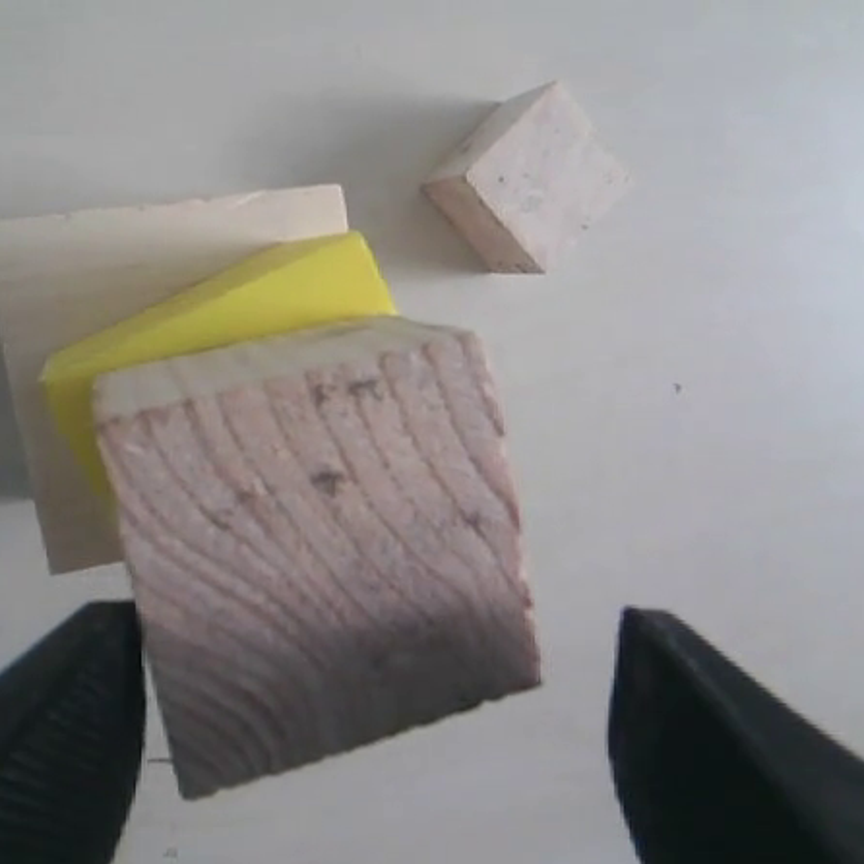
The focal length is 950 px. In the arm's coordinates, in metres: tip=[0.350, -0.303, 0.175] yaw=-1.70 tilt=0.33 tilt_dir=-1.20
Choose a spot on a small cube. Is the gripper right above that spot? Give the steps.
Small cube: at (531, 179)
Going straight down, the gripper lands at: (392, 675)
Error right in the picture ≈ 0.088 m
Error up in the picture ≈ 0.068 m
Picture right, in the arm's axes = (cos(yaw), sin(yaw)) = (cos(-1.70), sin(-1.70)) = (-0.129, -0.992)
Picture up, in the arm's axes = (-sin(yaw), cos(yaw)) = (0.992, -0.129)
Move = error right * picture right + error up * picture up = 0.088 * (-0.129, -0.992) + 0.068 * (0.992, -0.129) = (0.056, -0.096) m
New position = tip + move = (0.350, -0.303) + (0.056, -0.096) = (0.406, -0.399) m
Length of the move = sqrt(0.056^2 + (-0.096)^2) = 0.111 m
Lined up (within 0.02 m)? 0.111 >= 0.02, so no
